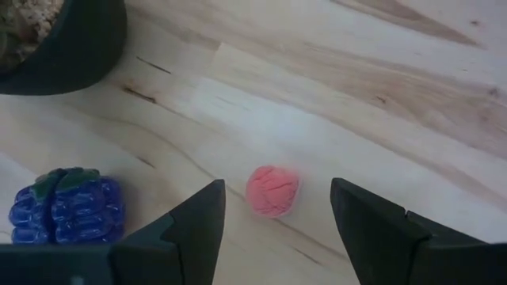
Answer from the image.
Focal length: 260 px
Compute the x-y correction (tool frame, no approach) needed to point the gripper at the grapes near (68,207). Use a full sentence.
Along its own axes, the gripper should go toward the grapes near (68,207) by 9.7 cm to the left and 1.3 cm down.
